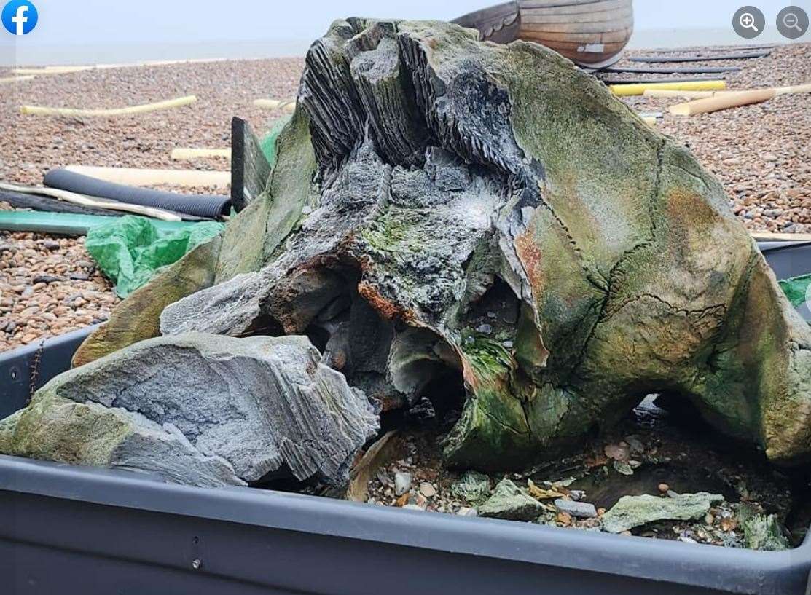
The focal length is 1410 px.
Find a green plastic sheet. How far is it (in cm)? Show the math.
Pixel: (142, 247)
Endpoints: (93, 257), (223, 228)
Size in the image = √((223 − 93)² + (257 − 228)²) = 133 px
Actual size ≈ 43.5 cm
Depth = focal length × actual size ÷ size in the image = 1410 × 43.5 ÷ 133 = 461.2 cm
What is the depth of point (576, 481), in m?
3.07
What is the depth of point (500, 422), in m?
3.01
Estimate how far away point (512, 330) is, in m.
3.03
